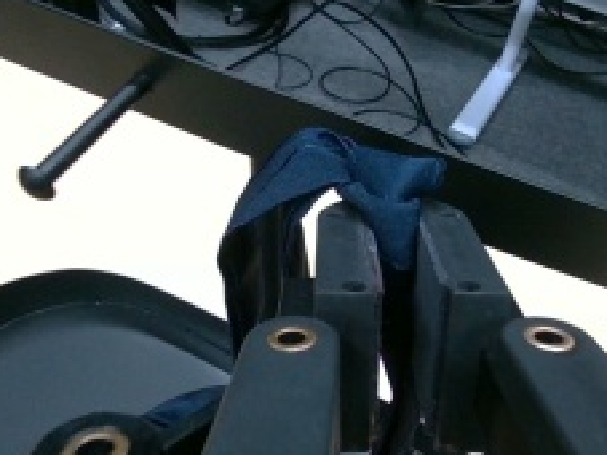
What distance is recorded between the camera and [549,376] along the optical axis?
6.3 cm

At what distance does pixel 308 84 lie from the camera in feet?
4.940

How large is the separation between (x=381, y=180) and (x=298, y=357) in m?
0.047

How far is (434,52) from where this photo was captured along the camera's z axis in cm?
162.4

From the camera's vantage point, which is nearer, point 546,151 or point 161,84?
point 161,84

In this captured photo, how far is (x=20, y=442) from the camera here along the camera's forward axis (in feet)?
0.889

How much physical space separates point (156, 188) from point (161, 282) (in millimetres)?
75

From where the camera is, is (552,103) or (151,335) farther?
(552,103)

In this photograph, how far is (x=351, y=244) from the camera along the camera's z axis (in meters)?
0.093

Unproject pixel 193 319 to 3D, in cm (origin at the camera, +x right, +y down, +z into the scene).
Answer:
(-5.5, 4.7, 30.0)

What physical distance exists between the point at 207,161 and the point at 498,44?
1.502 m

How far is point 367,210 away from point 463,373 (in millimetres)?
34

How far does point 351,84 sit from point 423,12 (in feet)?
1.072

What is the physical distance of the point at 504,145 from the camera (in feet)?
4.506

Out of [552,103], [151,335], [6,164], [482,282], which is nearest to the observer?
[482,282]

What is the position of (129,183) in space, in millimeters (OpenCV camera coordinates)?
(-112, -29, 384)

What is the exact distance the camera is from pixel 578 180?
1309 mm

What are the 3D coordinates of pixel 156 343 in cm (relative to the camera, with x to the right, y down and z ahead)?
(-7.5, 6.0, 30.4)

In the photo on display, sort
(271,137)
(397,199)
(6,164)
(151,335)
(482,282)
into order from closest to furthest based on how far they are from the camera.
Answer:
(482,282), (397,199), (271,137), (151,335), (6,164)

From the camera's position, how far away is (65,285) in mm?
307

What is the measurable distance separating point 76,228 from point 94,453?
1.044 ft

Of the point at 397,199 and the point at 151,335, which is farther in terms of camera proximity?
the point at 151,335

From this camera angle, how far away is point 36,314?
0.314 meters
